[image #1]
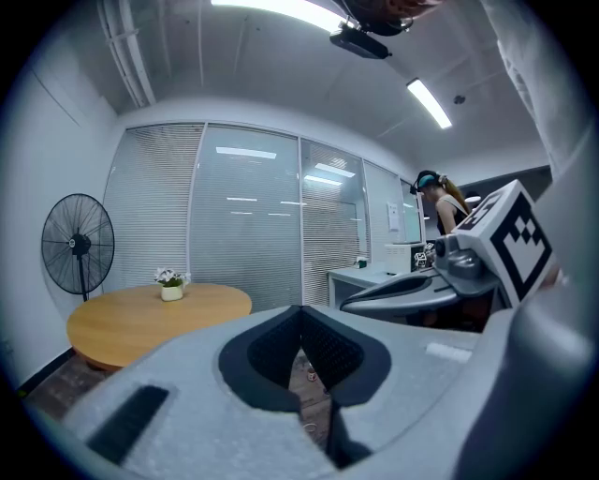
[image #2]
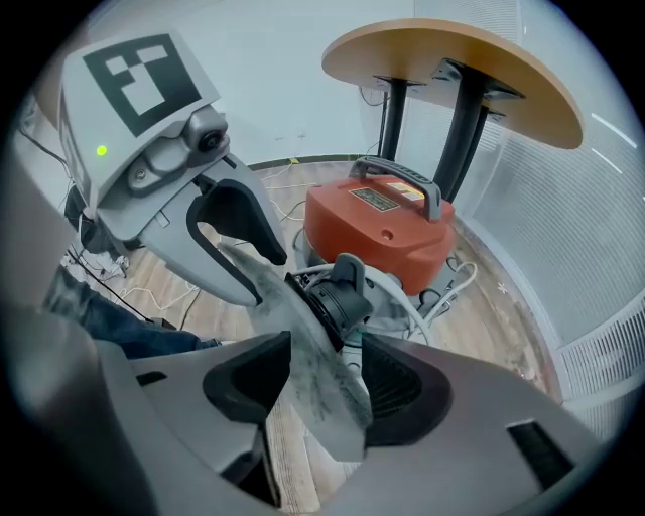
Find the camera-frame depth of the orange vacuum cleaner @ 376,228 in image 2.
0.15 metres
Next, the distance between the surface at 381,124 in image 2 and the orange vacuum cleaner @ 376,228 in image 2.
1.73 metres
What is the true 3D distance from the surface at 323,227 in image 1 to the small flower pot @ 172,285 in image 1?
1.48 metres
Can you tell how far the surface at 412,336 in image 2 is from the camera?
0.19 metres
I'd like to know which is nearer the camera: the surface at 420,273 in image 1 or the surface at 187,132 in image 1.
the surface at 420,273 in image 1
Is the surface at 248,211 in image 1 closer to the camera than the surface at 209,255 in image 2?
no
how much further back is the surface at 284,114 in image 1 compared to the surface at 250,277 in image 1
0.25 metres
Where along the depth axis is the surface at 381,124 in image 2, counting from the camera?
1.16 metres
